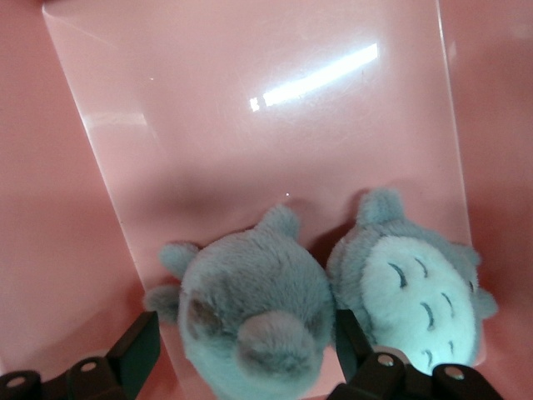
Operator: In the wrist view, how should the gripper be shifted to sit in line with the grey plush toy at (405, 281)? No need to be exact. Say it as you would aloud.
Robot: right: three inches, then up: one inch
